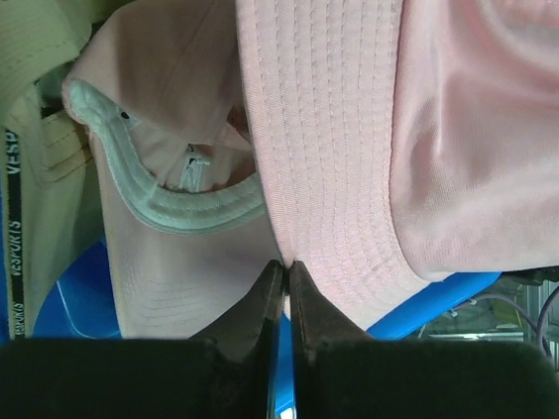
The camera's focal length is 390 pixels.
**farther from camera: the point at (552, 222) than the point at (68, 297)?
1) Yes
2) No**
2

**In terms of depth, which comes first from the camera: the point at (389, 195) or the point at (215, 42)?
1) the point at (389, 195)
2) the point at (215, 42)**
1

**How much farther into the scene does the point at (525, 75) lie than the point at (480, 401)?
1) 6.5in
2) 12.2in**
1

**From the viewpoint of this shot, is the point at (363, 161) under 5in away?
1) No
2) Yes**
1

